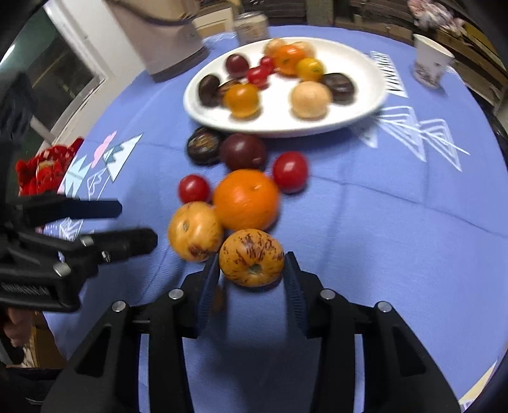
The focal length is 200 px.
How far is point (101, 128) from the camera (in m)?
0.347
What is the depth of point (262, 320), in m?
0.126
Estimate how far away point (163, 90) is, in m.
0.320
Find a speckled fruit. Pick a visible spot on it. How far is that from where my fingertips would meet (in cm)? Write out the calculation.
Where the fingertips would meet: at (252, 263), depth ≈ 12.9 cm
Speckled fruit: at (251, 256), depth ≈ 10.6 cm
Ahead = object depth - fingertip depth = 10.6 - 12.9 = -2.3 cm
Right of the fingertips ≈ -0.1 cm
Down from the fingertips ≈ -1.0 cm
Distance = √(ahead² + right² + down²) = √((-2.3)² + (-0.1)² + (-1.0)²) = 2.5 cm
